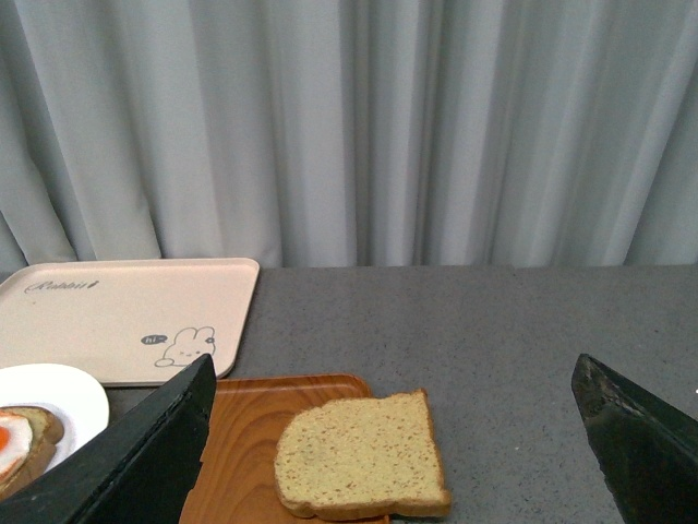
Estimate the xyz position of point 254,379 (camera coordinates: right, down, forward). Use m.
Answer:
(-0.104, 0.123, 0.477)

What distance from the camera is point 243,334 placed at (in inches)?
22.26

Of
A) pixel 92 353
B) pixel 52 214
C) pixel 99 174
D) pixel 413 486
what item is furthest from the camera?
pixel 52 214

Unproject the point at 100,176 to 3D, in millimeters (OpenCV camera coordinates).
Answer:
(-351, -129, 609)

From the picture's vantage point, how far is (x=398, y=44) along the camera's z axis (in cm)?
56.3

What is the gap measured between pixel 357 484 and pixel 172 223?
19.35 inches

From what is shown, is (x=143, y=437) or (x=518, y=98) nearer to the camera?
(x=143, y=437)

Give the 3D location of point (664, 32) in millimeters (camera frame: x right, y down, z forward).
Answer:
(409, -305, 559)

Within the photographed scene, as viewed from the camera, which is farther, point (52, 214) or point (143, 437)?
point (52, 214)

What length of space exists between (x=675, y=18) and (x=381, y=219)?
18.12 inches

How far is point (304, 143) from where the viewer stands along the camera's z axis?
616mm

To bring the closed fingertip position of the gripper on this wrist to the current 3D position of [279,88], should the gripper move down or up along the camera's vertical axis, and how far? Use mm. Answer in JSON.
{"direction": "up", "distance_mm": 266}

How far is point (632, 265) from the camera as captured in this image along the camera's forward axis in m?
0.720

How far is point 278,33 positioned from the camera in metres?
0.551

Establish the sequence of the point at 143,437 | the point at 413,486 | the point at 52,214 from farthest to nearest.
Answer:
the point at 52,214 > the point at 413,486 > the point at 143,437

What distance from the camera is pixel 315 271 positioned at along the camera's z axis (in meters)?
0.708

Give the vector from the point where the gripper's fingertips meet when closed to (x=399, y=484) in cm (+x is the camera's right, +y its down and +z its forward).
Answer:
(3.3, 15.3, 24.9)

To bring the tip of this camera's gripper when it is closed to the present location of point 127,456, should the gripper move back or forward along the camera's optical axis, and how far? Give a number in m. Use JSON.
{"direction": "back", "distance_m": 0.033}

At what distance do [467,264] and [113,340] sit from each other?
53.9 centimetres

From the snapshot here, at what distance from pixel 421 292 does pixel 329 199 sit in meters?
0.196

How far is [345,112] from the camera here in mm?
592

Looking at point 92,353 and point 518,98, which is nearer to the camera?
point 92,353

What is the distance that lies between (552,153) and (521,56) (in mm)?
144

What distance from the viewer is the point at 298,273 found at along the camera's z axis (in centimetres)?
70.4

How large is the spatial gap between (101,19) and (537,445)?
685mm

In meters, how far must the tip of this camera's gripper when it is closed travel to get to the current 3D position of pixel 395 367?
0.422

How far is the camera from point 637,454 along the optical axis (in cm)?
7.9
